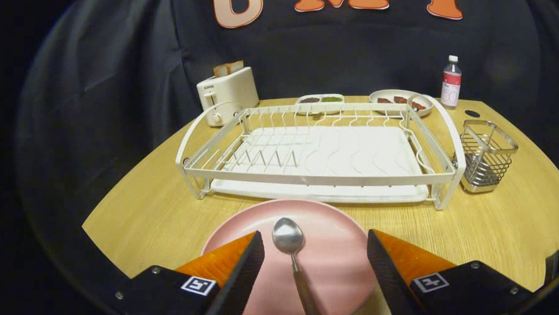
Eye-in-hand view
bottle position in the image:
(451, 82)
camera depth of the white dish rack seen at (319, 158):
36.7 cm
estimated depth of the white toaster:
53.8 cm
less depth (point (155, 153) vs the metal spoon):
The metal spoon
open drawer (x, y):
Not in view
